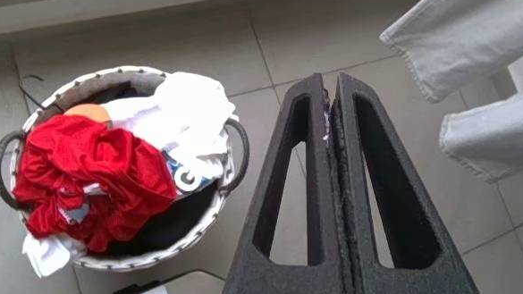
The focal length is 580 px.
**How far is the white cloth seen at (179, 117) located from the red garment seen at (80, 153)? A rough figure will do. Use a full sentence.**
The direct distance between the white cloth seen at (179, 117) and the red garment seen at (80, 153) works out to 224 millimeters.

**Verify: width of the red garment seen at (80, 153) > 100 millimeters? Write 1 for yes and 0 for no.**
1

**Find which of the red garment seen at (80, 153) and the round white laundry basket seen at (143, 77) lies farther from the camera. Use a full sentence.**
Depth comparison of the red garment seen at (80, 153) and the round white laundry basket seen at (143, 77): the farther is the round white laundry basket.

